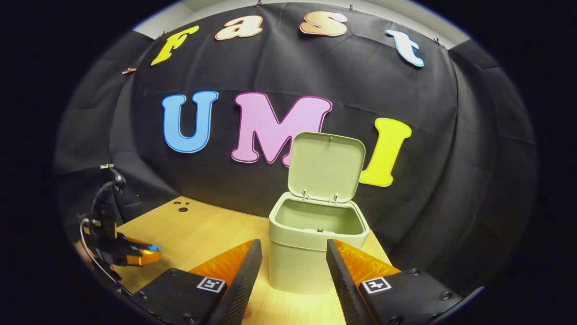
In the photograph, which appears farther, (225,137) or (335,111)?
(225,137)

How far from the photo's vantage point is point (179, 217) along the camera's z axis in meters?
0.603

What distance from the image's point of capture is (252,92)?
1.741ft

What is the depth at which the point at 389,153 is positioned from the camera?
1.736ft

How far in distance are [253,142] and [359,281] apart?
573 mm

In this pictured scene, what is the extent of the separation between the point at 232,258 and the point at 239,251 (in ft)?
0.042

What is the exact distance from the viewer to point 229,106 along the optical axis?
554 millimetres

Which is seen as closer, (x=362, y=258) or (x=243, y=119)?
(x=362, y=258)

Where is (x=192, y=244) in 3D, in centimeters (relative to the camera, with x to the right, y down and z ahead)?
(-36.0, 33.4, 45.5)

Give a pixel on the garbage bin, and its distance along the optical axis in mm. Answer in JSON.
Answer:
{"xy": [305, 249], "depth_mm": 253}

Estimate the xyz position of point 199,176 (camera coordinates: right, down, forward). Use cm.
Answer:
(-41.9, 6.6, 68.7)

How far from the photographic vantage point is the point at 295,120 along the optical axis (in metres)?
0.544

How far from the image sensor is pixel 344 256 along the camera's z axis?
0.334ft

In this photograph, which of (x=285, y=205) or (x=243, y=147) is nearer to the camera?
(x=285, y=205)

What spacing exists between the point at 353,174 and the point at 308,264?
0.275 metres

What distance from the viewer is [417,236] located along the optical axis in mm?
527

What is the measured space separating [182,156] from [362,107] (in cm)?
77.7

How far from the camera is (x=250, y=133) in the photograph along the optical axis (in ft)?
1.893
